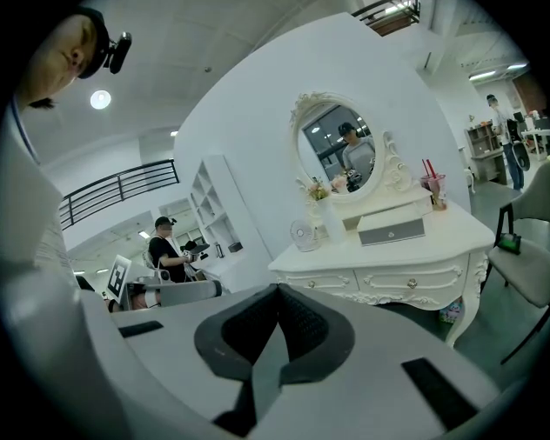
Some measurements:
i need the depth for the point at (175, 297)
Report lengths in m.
0.116 m
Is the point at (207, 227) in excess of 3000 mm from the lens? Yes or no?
No
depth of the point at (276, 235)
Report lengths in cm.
127.6 cm
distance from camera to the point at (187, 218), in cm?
339.7 cm
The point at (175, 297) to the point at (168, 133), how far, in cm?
533.4 cm
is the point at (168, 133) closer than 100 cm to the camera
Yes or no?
No
